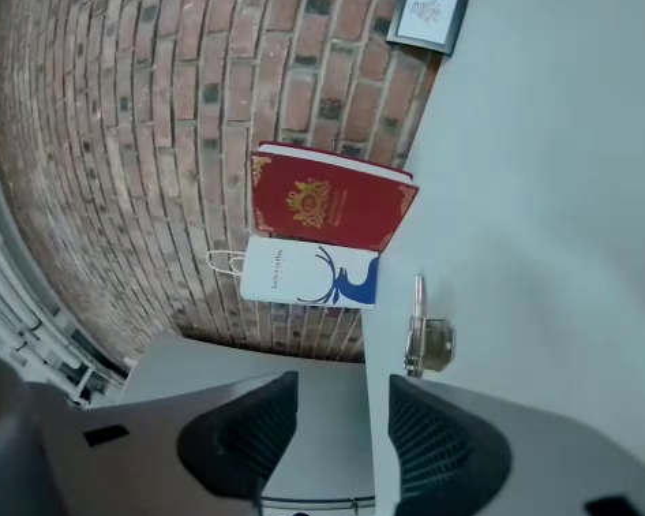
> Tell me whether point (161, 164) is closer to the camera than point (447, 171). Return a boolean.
False
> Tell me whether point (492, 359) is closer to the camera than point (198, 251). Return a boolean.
True
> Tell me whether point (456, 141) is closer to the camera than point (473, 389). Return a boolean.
False
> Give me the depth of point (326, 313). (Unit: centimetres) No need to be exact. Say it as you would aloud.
Sixty-seven centimetres.
